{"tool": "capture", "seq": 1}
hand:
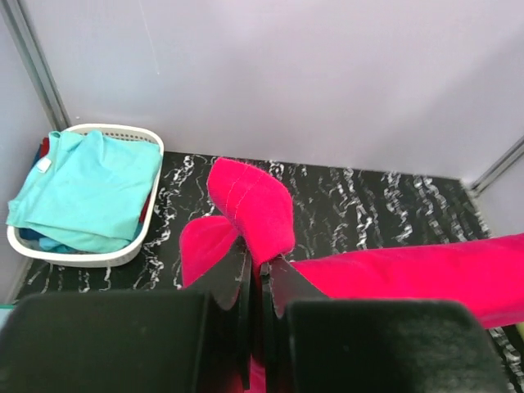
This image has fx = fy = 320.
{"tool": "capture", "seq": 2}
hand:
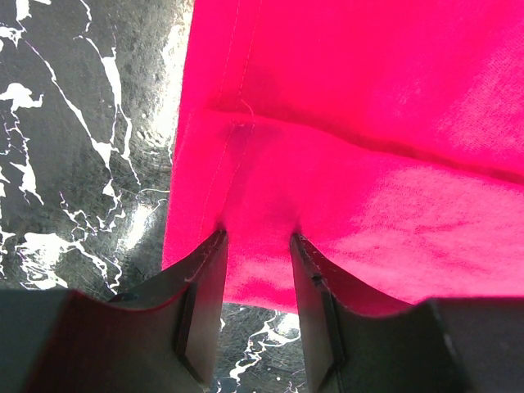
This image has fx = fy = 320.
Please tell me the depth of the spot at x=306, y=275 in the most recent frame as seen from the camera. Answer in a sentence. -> The spot at x=306, y=275 in the most recent frame is at a depth of 104 millimetres.
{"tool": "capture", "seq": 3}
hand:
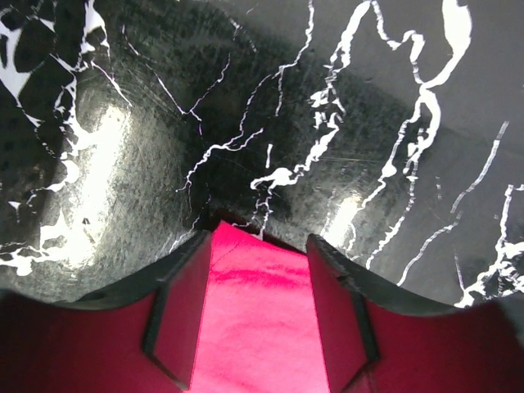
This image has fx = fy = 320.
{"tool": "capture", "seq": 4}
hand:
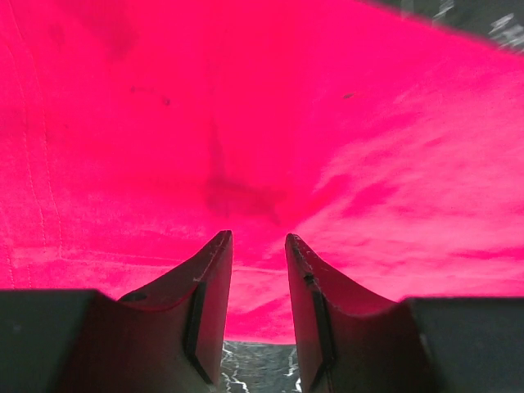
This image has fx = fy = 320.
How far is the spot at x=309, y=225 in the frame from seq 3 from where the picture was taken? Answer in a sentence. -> From where the picture was taken, the spot at x=309, y=225 in the frame from seq 3 is about 167 millimetres away.
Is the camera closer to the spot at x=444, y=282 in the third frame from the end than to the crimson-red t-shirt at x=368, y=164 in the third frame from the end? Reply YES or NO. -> NO.
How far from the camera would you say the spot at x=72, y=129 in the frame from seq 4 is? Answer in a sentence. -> The camera sees the spot at x=72, y=129 in the frame from seq 4 at a depth of 145 millimetres.
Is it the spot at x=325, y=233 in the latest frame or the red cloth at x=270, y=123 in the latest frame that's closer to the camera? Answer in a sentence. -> Out of the spot at x=325, y=233 in the latest frame and the red cloth at x=270, y=123 in the latest frame, closest to the camera is the red cloth at x=270, y=123 in the latest frame.
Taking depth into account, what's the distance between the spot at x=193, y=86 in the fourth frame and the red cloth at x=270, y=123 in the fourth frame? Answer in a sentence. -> A straight line from the spot at x=193, y=86 in the fourth frame to the red cloth at x=270, y=123 in the fourth frame would be 39 millimetres long.
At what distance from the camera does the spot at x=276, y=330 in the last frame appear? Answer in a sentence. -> Seen from the camera, the spot at x=276, y=330 in the last frame lies at a depth of 229 millimetres.
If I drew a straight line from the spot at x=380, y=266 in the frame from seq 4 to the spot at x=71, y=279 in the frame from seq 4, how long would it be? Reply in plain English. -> Straight-line distance, the spot at x=380, y=266 in the frame from seq 4 to the spot at x=71, y=279 in the frame from seq 4: 193 millimetres.
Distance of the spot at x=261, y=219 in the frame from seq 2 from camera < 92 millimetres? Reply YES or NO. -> NO.
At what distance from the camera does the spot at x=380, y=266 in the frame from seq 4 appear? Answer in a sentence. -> Along the camera's viewing axis, the spot at x=380, y=266 in the frame from seq 4 is 205 millimetres out.
